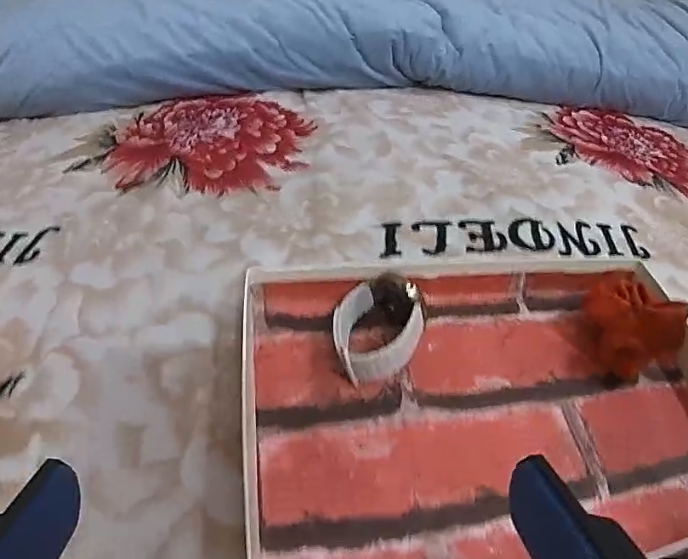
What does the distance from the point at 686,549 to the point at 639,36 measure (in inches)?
32.27

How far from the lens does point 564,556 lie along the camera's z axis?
0.274 feet

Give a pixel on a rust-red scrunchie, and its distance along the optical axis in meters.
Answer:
(628, 320), 0.325 meters

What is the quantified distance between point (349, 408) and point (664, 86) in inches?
30.06

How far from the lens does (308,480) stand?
272 mm

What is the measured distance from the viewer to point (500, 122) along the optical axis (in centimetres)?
66.7

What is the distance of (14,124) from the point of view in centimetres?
67.1

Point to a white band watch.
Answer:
(382, 329)

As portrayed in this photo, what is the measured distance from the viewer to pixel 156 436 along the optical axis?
11.44 inches

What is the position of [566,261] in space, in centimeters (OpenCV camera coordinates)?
(17.9, -1.7, 39.6)

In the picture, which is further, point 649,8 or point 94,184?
point 649,8

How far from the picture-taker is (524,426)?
0.308m

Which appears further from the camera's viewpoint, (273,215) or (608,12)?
(608,12)

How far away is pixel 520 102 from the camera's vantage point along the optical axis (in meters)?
0.733

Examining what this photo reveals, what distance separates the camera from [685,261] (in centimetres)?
45.7

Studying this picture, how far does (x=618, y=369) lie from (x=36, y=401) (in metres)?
0.402

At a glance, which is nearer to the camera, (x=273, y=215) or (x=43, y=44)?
(x=273, y=215)

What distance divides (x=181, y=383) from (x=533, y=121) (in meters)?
0.595

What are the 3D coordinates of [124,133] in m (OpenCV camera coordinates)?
(-0.280, -0.194, 0.623)
